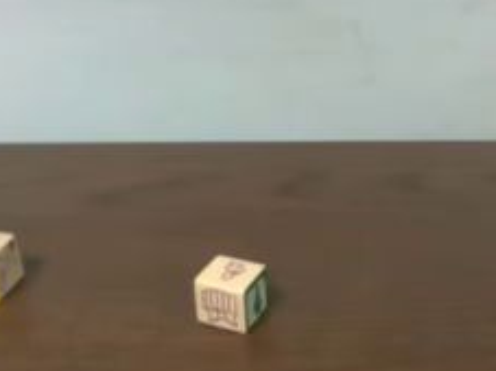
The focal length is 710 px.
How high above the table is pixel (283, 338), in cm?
0.0 cm.

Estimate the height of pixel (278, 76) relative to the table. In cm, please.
4.9 cm.

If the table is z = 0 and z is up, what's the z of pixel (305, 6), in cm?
10.9 cm.

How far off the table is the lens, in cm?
24.4 cm.

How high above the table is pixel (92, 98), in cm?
2.9 cm.

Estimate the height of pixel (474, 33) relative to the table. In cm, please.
8.8 cm.

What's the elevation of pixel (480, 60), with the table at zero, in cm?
6.5 cm.

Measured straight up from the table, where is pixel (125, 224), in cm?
0.0 cm.

